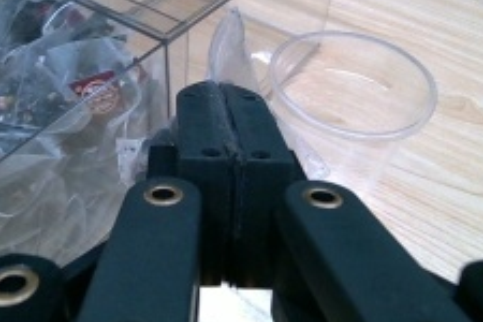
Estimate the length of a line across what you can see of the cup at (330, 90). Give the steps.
Actual size ≈ 6.7 cm
Edge pixels: (278, 48), (395, 144)
Size in the image = √((395 - 278)² + (144 - 48)²) = 151 px
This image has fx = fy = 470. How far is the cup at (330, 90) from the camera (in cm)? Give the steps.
Distance from the camera = focal length · actual size / size in the image = 470 · 6.7 / 151 = 20.9 cm
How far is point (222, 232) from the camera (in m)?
0.084
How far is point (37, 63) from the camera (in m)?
0.191
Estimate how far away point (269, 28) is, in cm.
27.5
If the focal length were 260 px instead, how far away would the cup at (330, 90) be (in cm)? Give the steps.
Distance from the camera = focal length · actual size / size in the image = 260 · 6.7 / 151 = 11.5 cm
